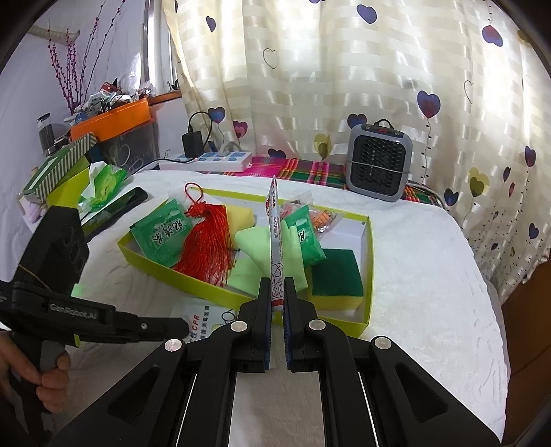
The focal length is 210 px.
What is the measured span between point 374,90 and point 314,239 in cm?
37.6

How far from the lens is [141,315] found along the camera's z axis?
0.586 ft

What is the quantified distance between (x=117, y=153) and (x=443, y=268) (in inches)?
31.36

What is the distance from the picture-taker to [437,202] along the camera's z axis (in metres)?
0.382

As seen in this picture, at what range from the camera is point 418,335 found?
0.498 ft

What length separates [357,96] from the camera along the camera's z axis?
0.358 m

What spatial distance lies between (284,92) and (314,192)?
0.256 meters

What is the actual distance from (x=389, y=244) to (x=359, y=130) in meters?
0.205

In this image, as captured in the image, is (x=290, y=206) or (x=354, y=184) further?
(x=354, y=184)

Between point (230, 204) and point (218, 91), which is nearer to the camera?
point (230, 204)

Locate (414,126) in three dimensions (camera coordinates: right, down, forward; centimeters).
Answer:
(32.5, -24.2, 36.7)

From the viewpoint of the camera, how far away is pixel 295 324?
7.8cm

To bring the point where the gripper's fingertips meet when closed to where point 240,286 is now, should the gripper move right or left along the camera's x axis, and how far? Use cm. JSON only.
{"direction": "left", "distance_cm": 3.2}

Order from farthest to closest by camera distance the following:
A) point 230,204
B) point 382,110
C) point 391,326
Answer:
point 382,110 → point 230,204 → point 391,326

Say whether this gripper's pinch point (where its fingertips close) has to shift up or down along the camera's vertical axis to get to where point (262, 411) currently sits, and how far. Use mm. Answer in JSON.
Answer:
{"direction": "down", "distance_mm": 99}

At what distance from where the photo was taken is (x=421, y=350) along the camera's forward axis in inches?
5.49

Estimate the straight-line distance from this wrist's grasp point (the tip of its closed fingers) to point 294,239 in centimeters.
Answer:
7.6

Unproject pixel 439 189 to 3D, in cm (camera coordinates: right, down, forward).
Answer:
(40.7, -10.3, 39.7)

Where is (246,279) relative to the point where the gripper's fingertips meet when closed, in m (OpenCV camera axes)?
(-0.028, 0.009, 0.067)

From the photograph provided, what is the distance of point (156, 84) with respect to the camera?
52.0 cm

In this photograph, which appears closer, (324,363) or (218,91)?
(324,363)

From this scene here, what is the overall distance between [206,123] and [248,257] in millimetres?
442

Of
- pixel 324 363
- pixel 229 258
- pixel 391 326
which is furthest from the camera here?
pixel 229 258

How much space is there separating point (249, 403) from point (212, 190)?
0.896 ft

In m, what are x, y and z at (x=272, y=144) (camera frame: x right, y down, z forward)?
(-0.003, -0.221, 0.510)

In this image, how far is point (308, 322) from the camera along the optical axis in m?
0.080

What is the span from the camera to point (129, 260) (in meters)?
0.216
